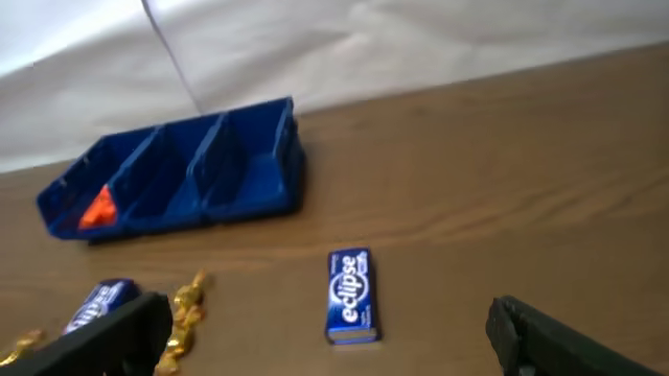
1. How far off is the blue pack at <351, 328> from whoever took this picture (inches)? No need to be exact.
10 inches.
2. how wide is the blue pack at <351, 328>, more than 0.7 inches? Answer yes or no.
Yes
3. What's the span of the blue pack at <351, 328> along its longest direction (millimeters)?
It's 76 millimeters long.
